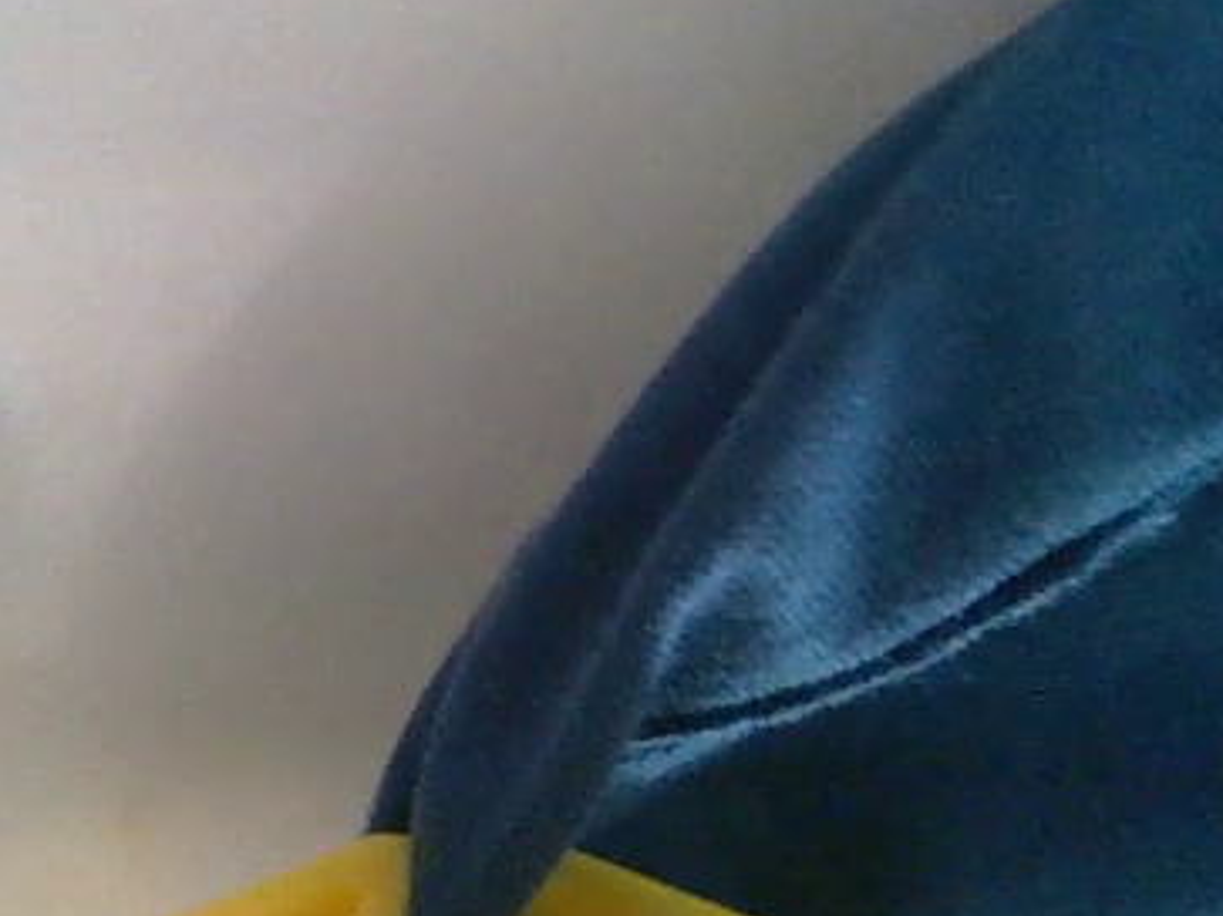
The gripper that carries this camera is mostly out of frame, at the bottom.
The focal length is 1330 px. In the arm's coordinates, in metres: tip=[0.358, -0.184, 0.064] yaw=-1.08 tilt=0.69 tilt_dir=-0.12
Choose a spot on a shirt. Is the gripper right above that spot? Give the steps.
Shirt: at (1100, 550)
Where the gripper would land: (258, 798)
Error right in the picture ~ 0.089 m
Error up in the picture ~ 0.024 m
Picture right, in the arm's axes = (cos(yaw), sin(yaw)) = (cos(-1.08), sin(-1.08)) = (0.471, -0.882)
Picture up, in the arm's axes = (-sin(yaw), cos(yaw)) = (0.882, 0.471)
Move = error right * picture right + error up * picture up = 0.089 * (0.471, -0.882) + 0.024 * (0.882, 0.471) = (0.063, -0.067) m
Target = tip + move = (0.358, -0.184) + (0.063, -0.067) = (0.421, -0.251) m
Distance to move = sqrt(0.063**2 + (-0.067)**2) = 0.092 m
Lined up (within 0.02 m)? 0.092 >= 0.02, so no
